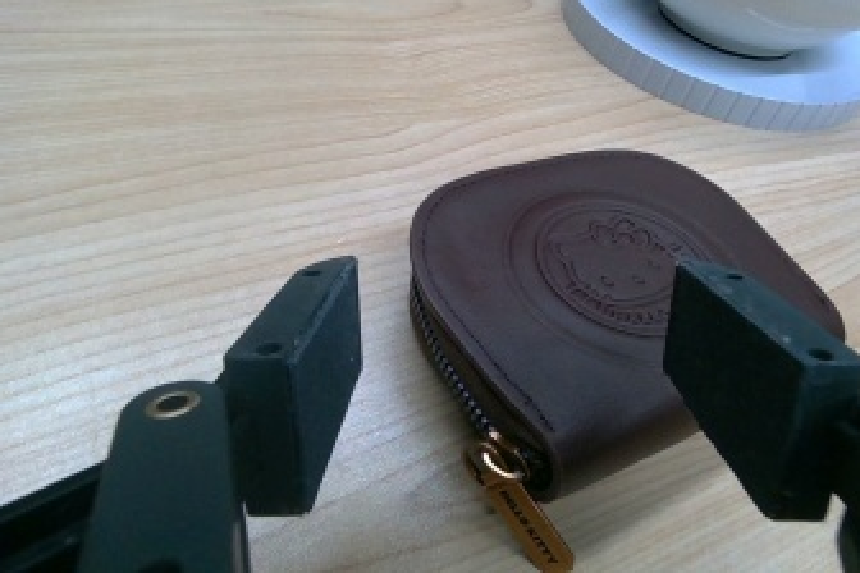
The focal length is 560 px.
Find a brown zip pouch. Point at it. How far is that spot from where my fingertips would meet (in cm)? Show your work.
Where the fingertips would meet: pixel (508, 303), depth ≈ 11.4 cm
Brown zip pouch: pixel (554, 239), depth ≈ 14.7 cm
Forward = object depth - fingertip depth = 14.7 - 11.4 = 3.3 cm
Right of the fingertips ≈ 1.5 cm
Down from the fingertips ≈ -1.5 cm
Distance = sqrt(forward^2 + right^2 + down^2) = sqrt(3.3^2 + 1.5^2 + (-1.5)^2) = 3.9 cm
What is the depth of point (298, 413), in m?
0.070
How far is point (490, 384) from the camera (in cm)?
11.8
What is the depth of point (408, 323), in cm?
15.7
